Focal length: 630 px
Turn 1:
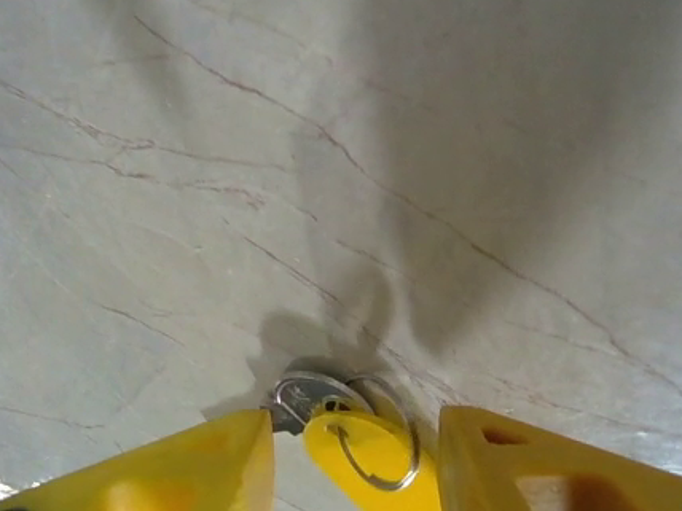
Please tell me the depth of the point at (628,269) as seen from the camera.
About 0.071 meters.

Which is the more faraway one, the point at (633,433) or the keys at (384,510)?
The keys at (384,510).

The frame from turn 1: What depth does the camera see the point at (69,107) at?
About 0.090 meters.

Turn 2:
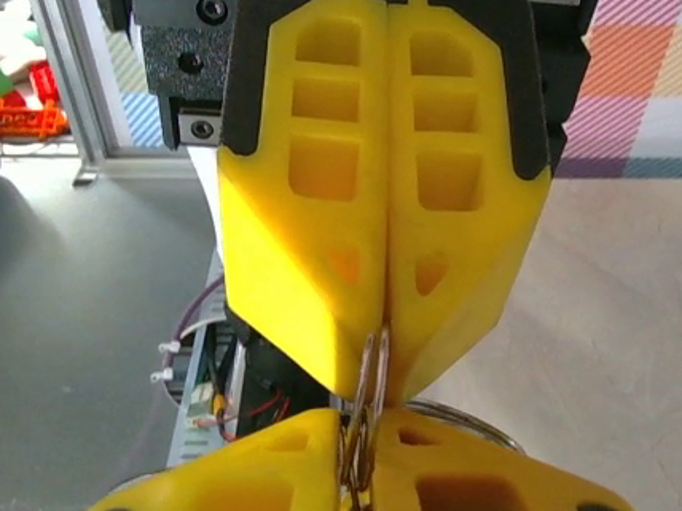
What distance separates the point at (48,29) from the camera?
About 0.631 meters.

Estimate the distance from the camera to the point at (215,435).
About 0.487 meters.

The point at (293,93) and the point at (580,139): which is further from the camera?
The point at (580,139).

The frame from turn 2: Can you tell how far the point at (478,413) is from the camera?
About 0.502 meters.

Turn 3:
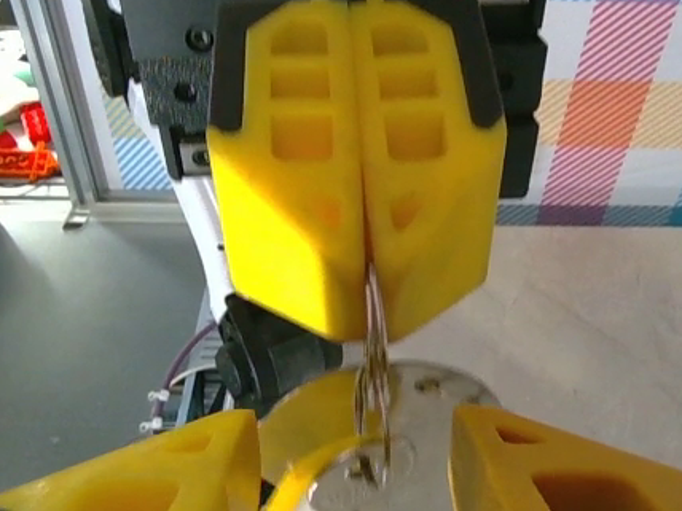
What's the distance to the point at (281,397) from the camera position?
About 0.422 meters.

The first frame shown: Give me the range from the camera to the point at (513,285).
About 0.079 meters.

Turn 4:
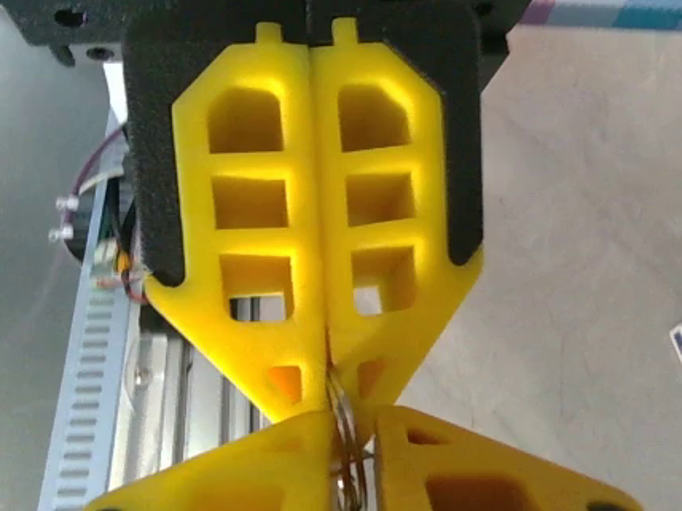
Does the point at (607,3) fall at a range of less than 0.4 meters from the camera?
No.

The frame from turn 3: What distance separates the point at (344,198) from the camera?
About 0.094 meters.

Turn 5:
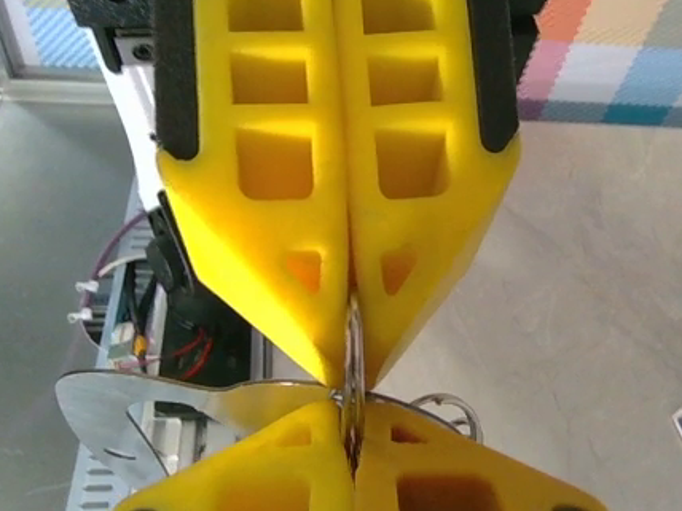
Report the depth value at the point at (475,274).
About 0.585 meters.

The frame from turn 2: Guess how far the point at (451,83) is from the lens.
About 0.098 meters.

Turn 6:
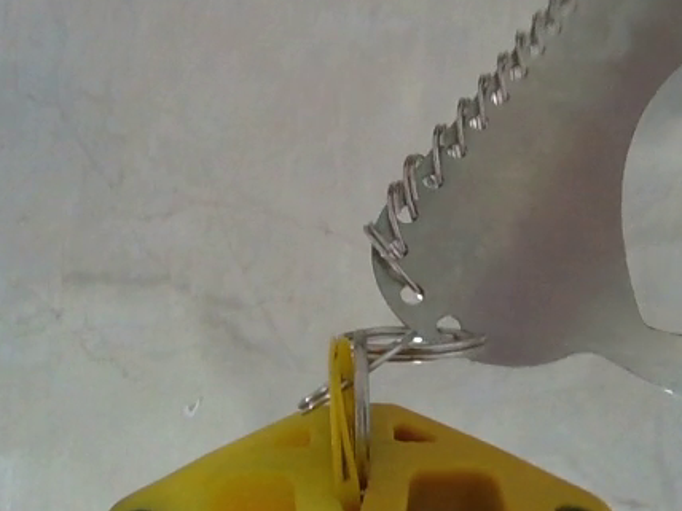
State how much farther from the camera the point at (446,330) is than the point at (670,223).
About 0.027 meters.

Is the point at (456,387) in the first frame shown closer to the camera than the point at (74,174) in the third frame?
Yes.

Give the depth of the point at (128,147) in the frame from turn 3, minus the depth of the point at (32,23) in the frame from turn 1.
0.644 meters.

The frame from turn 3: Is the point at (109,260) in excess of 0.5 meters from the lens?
Yes.

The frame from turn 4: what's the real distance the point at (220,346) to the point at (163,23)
About 0.046 meters.

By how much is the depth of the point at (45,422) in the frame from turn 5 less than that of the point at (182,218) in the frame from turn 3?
0.273 meters.

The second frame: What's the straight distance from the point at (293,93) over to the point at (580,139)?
About 0.723 meters.

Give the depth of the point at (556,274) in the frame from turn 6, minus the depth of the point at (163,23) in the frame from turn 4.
0.102 meters.

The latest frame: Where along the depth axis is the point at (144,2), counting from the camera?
About 0.277 meters.

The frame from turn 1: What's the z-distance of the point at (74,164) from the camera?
About 0.097 meters.

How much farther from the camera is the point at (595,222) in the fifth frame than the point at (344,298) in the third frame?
0.550 meters.

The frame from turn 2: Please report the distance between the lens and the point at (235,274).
About 0.098 meters.

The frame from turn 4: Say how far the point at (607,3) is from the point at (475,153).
About 0.759 meters.

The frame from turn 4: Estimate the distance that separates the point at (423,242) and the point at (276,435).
About 0.034 meters.

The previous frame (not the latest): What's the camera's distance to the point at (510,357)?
About 0.535 meters.

